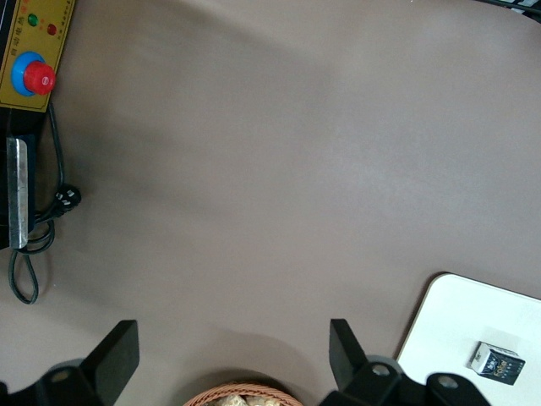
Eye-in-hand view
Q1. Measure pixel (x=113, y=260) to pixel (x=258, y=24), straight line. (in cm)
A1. 44.6 centimeters or so.

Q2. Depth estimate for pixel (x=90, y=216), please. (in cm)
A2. About 54.4 centimeters from the camera.

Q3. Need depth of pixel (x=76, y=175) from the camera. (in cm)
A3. Around 53.4 centimeters.

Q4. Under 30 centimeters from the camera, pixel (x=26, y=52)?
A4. No

